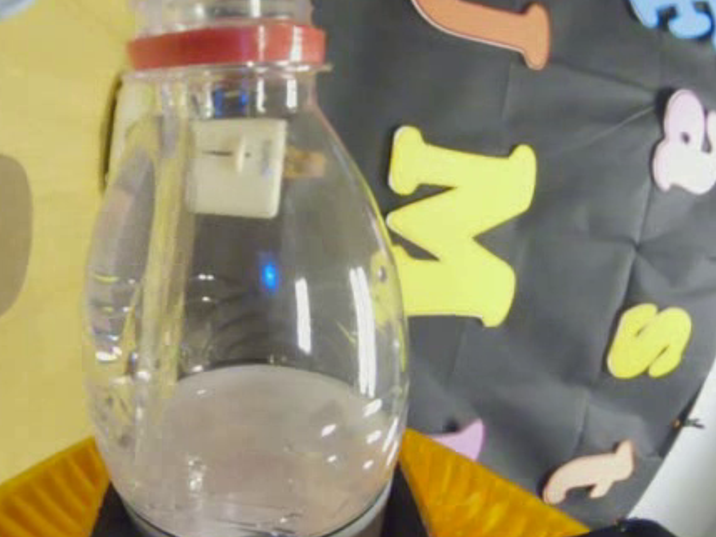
Taking 2 m as the threshold, is the black cloth wall at (591,267) beyond it from the camera?
Answer: No.
Taking 0.04 m as the threshold, is the spot at pixel (236,294) beyond it from the camera?
Answer: Yes.
Taking 0.3 m as the threshold, is the spot at pixel (20,294) beyond it from the camera?
Answer: Yes.
Taking 0.2 m as the threshold, is the spot at pixel (207,356) beyond it from the camera?
Answer: No.
Taking 0.03 m as the threshold, is the spot at pixel (271,209) beyond it from the camera?
Answer: Yes.
Taking 0.12 m as the threshold, is the spot at pixel (227,124) beyond it from the camera?
Answer: No.
